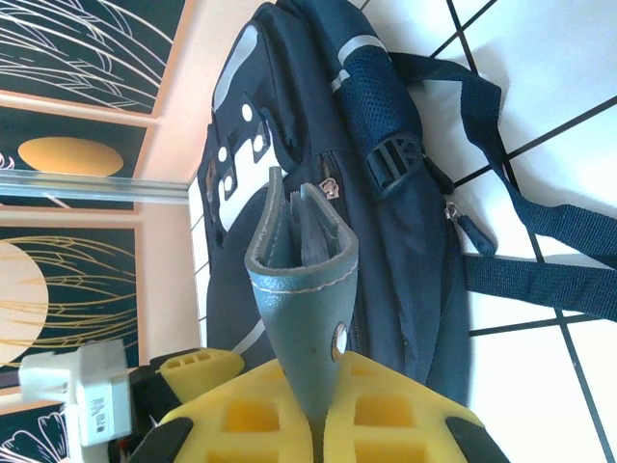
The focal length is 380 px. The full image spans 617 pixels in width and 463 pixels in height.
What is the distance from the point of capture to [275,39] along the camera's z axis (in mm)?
317

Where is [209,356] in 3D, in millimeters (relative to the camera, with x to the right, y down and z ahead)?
(-80, 98, 307)

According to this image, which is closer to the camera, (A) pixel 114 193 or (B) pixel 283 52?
(B) pixel 283 52

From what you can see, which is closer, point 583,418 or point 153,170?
point 583,418

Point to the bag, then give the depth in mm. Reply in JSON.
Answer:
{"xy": [289, 125], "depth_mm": 283}

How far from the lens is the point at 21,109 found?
1.973 ft

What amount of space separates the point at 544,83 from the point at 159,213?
0.857 m

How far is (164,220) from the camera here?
0.916 metres

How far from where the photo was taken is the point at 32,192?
77.9 cm

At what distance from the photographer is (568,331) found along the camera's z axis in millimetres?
205

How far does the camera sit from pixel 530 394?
22.1 cm

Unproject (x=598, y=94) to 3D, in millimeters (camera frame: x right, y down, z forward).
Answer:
(149, -73, 193)

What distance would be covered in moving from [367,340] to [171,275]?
0.740 meters

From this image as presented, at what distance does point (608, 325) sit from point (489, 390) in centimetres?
8.4

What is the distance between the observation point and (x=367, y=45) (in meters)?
0.268

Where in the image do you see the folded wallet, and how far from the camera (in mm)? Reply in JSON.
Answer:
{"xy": [304, 289], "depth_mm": 58}

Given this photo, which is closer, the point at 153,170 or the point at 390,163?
the point at 390,163

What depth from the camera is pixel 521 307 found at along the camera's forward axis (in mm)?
227

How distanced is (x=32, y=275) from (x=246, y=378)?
85.8 cm
